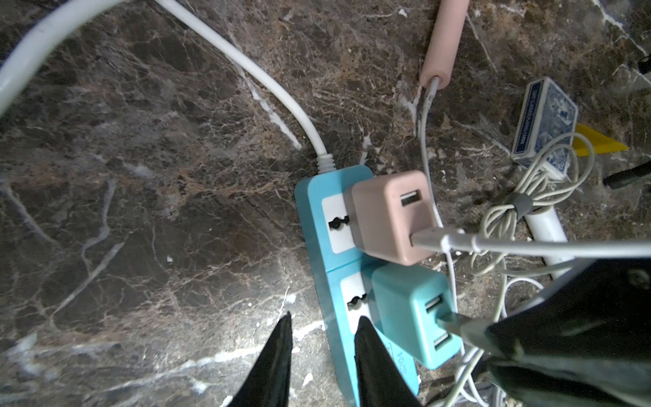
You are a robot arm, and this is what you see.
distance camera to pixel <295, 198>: 16.0 cm
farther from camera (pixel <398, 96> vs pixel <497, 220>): Pixel <497, 220>
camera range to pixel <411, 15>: 21.1 cm
